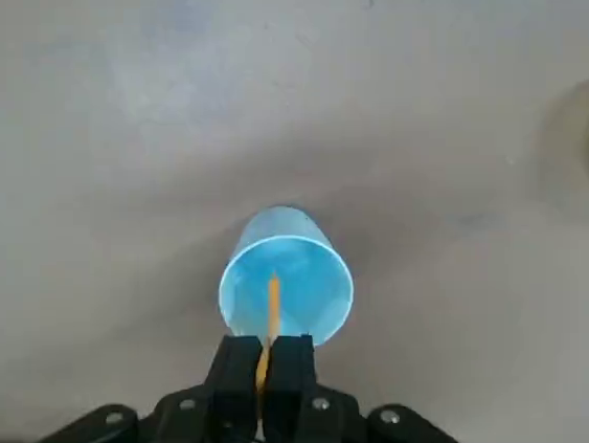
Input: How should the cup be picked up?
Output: Gently, without squeezing hard.
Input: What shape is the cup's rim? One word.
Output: Round
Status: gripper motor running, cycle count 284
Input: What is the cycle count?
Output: The cycle count is 284.
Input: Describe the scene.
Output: A black gripper at the bottom of the view holds a thin orange-yellow object in front of a light blue cup. The cup is on a plain greyish surface with soft shadows. Part of a blurry beige object shows at the right edge.
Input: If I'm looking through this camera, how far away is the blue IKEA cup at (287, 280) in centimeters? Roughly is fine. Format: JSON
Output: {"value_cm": 29}
